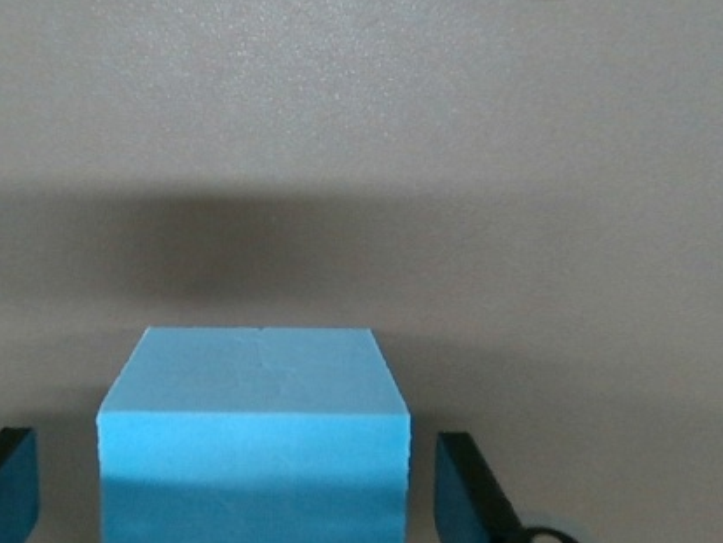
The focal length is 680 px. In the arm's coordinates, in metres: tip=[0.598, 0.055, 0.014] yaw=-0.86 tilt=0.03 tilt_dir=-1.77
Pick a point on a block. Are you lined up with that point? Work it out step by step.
Block: pixel (254, 463)
Going straight down, the gripper lands at: (238, 445)
Error right in the picture ~ 0.005 m
Error up in the picture ~ 0.013 m, after correcting for the viewing angle (in raw pixels, the point is below the landing spot)
Picture right, in the arm's axes = (cos(yaw), sin(yaw)) = (cos(-0.86), sin(-0.86)) = (0.652, -0.758)
Picture up, in the arm's axes = (-sin(yaw), cos(yaw)) = (0.758, 0.652)
Move = error right * picture right + error up * picture up = 0.005 * (0.652, -0.758) + 0.013 * (0.758, 0.652) = (0.013, 0.005) m
New position = tip + move = (0.598, 0.055) + (0.013, 0.005) = (0.611, 0.060) m
Distance to move = sqrt(0.013**2 + 0.005**2) = 0.014 m
Lined up (within 0.02 m)? 0.014 < 0.02, so yes
